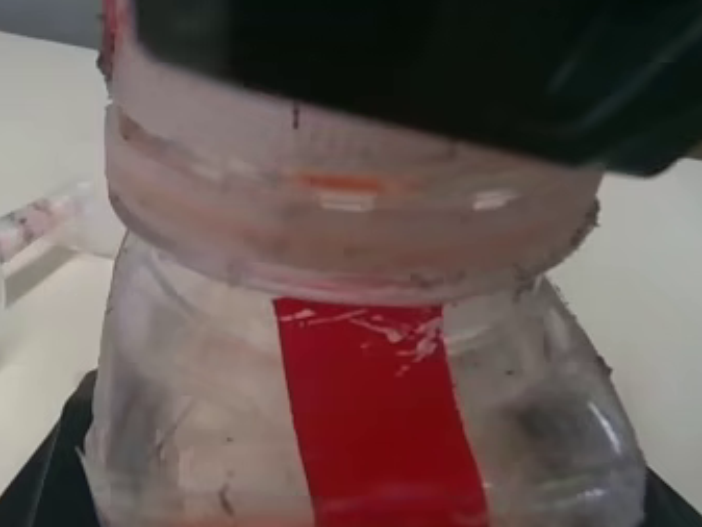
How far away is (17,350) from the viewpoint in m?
0.311

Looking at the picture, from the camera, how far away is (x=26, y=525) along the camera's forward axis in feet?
0.201

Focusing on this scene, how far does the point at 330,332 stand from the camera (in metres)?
0.059

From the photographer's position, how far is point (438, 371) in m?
0.060

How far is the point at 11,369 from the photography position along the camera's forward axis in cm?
30.2

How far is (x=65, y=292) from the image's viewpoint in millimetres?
349

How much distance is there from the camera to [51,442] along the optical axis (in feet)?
0.229
